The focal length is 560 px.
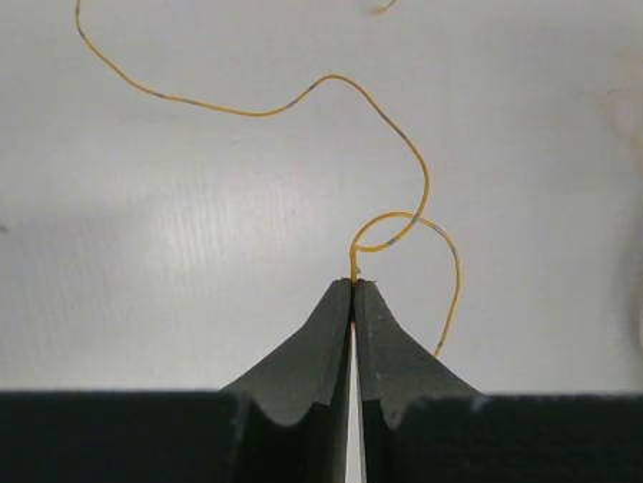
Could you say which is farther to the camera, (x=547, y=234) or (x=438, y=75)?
(x=547, y=234)

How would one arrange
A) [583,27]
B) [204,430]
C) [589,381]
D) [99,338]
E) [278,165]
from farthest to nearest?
[589,381], [583,27], [278,165], [99,338], [204,430]

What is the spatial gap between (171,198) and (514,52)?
0.294 meters

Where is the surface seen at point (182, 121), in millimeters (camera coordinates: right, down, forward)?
(-84, -71, 332)

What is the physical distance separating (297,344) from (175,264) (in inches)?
9.96

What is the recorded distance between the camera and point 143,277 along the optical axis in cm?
33.0

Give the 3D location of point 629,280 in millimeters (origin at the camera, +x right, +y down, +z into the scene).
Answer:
(297, 38, 520)

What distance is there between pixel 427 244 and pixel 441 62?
13.6 cm

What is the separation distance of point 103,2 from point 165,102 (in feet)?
0.204

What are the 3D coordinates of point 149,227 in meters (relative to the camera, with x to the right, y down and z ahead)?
(-0.102, -0.008, 0.330)

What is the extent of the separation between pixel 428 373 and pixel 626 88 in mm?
517

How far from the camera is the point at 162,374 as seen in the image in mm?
340

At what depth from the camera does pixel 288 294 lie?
0.370m

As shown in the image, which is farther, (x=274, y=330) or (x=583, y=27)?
(x=583, y=27)

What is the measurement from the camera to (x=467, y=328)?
0.439 meters

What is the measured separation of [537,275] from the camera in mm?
467

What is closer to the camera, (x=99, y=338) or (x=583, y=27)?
(x=99, y=338)

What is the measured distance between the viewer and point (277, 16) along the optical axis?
13.79 inches

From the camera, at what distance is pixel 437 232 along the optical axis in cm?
41.8

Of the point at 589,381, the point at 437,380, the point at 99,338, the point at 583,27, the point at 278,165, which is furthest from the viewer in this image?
the point at 589,381

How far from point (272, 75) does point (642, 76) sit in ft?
1.220

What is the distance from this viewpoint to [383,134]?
0.390 m

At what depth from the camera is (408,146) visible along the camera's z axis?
0.401m
